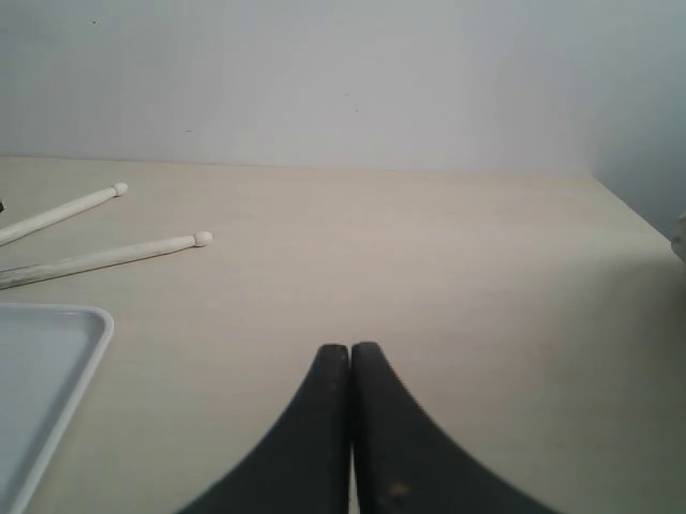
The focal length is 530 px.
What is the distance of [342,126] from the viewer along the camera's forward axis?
0.668 metres

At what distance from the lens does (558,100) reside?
0.660 metres

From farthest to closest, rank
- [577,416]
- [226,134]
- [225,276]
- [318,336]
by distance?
[226,134] > [225,276] > [318,336] > [577,416]

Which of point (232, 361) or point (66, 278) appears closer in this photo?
point (232, 361)

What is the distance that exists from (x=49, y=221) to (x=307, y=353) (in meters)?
0.313

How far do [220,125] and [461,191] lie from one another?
31.4 cm

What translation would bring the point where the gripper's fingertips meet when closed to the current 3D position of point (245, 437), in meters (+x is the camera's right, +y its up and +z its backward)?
(-0.061, -0.090, -0.206)

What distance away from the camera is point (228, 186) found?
63.0cm

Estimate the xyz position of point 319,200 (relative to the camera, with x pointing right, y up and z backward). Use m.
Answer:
(-0.026, 0.042, -0.615)

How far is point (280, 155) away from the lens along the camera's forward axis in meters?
0.686

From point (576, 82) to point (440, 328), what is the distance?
39.8 centimetres

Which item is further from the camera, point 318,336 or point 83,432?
point 318,336

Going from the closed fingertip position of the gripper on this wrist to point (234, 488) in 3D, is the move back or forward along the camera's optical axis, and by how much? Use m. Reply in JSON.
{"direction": "back", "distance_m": 0.054}

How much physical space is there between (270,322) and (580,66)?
19.22 inches

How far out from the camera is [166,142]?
0.672m

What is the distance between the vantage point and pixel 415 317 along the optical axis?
0.440 meters

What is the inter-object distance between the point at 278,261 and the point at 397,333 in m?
0.140

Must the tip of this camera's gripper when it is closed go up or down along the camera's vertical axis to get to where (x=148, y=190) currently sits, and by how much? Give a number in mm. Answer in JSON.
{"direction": "up", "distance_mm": 87}

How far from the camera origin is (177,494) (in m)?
0.292

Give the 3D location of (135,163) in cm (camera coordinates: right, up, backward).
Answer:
(-26.2, 9.3, -67.5)

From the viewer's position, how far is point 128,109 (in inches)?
25.54

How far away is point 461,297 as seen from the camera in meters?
0.470

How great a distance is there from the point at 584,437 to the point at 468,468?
0.326 meters

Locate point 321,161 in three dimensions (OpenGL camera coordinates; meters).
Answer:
(-0.028, 0.099, -0.692)

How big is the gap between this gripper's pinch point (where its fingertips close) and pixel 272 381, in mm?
261

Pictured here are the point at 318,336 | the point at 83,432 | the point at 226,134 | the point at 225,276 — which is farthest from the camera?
the point at 226,134

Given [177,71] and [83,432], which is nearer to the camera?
[83,432]
